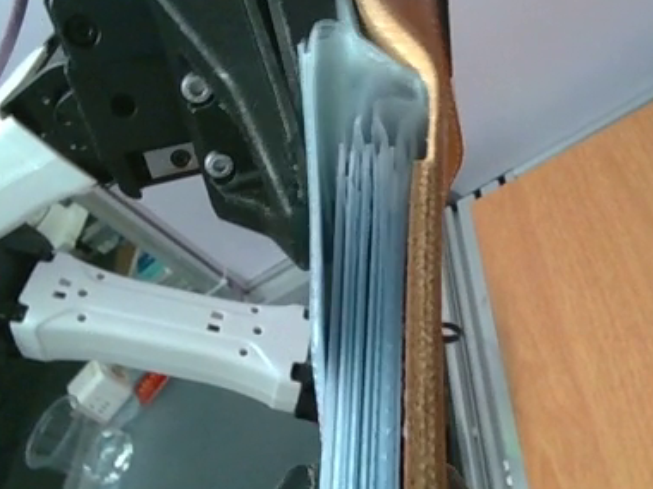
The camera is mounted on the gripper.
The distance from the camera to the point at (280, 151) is 13 centimetres.
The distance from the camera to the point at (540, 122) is 71 centimetres.
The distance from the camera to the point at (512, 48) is 65 centimetres.
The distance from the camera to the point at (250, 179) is 17 centimetres.
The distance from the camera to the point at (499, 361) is 55 centimetres.
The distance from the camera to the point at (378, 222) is 8 centimetres.
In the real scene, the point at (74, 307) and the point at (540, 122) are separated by 50 centimetres, point to point.
